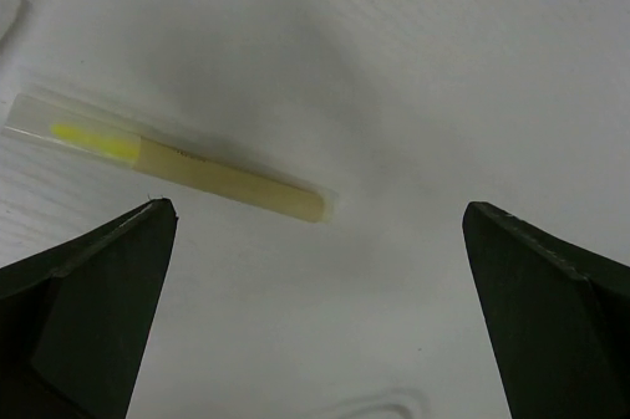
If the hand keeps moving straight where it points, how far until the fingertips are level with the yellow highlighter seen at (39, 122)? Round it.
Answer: Roughly 2 cm.
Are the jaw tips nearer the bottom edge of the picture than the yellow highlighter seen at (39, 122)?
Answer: Yes.
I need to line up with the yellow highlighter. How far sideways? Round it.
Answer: Roughly 9 cm to the left.
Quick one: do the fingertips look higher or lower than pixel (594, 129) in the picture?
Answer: The fingertips are lower in the picture.
